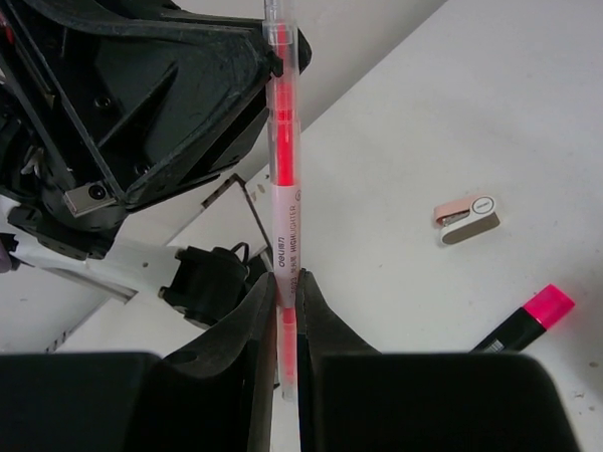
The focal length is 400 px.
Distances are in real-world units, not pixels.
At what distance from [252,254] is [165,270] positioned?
19.1 centimetres

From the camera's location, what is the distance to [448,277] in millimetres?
407

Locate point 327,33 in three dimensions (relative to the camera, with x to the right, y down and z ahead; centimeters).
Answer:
(4.1, -30.9, 63.7)

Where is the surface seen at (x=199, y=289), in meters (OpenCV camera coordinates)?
(-0.108, 0.068, 0.421)

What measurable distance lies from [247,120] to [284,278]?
5.4cm

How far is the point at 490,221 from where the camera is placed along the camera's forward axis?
1.292ft

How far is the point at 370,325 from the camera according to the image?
1.420ft

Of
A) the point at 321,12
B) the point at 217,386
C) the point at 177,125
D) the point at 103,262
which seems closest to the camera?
the point at 217,386

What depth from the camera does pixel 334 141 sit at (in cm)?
62.7

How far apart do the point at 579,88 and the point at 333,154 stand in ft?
1.04

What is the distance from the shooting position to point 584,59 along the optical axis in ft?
1.43

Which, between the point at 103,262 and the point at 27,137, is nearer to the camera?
the point at 27,137

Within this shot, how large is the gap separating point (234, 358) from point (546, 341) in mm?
345

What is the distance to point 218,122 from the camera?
0.12 m

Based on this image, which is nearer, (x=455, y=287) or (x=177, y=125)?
(x=177, y=125)

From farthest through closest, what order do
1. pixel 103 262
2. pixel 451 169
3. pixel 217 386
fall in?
pixel 451 169 > pixel 103 262 > pixel 217 386

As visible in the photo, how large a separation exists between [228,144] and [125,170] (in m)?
0.04

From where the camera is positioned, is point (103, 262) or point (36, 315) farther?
point (36, 315)

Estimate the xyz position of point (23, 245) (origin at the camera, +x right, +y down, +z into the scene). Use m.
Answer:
(-0.289, 0.020, 0.409)

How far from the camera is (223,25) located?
0.404 ft

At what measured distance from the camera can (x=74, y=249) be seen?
0.872ft

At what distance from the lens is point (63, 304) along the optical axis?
2.689ft

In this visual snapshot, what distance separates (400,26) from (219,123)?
0.65 metres
